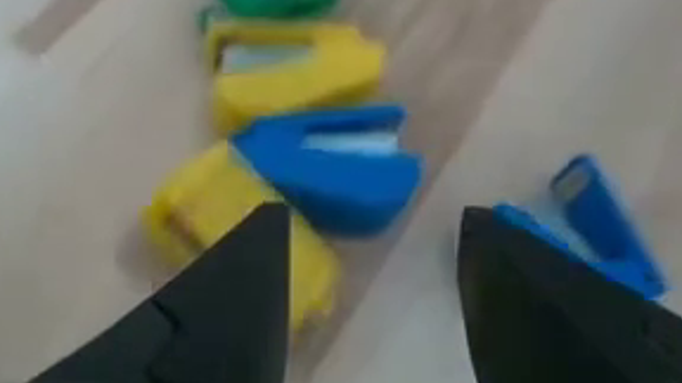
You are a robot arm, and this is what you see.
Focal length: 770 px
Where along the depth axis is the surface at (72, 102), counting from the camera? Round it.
17 centimeters
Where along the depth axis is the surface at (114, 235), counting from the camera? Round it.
16 centimeters
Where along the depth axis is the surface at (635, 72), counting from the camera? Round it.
21 centimeters
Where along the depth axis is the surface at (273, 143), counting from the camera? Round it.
15 centimeters
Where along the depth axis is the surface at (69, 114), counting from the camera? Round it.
17 centimeters
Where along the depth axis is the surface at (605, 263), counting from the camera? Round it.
16 centimeters
